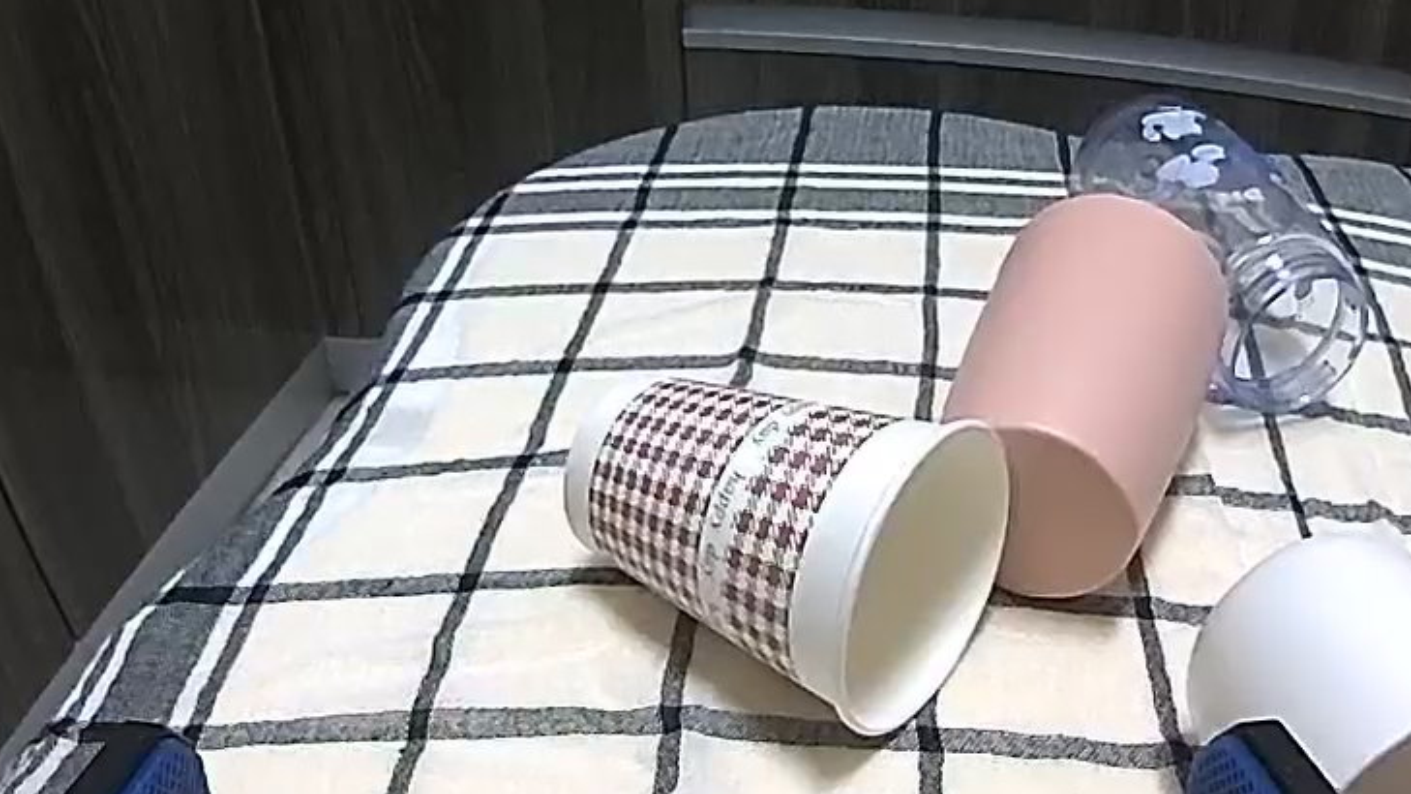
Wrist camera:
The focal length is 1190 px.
Input: left or right: which way does the plaid paper cup at 825,535 go to reach the white cup at 1342,640?
Output: right
Input: If you start at the plaid paper cup at 825,535 and move toward the pink cup at 1094,343 in the picture, do you go down or up?
Output: up
Input: Is the plaid paper cup at 825,535 too wide to be grasped by fingers that can open only to 8 centimeters?
Output: nope
Input: Image question: is the white cup at 1342,640 up or down from the pink cup at 1094,343?
Output: down
Input: Moving the pink cup at 1094,343 horizontally to reach the plaid paper cup at 825,535: right or left?
Output: left
